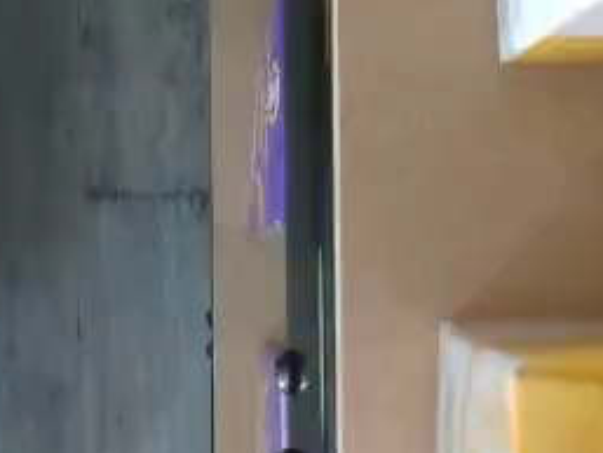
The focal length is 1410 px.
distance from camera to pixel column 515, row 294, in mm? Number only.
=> 248
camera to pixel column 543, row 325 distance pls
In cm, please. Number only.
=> 22.0
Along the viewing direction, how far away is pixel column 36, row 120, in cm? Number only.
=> 96.5
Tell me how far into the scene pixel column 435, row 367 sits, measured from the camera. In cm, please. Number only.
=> 24.6
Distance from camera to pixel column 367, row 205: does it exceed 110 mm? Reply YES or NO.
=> YES.
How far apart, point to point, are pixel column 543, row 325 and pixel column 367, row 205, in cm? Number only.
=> 4.2
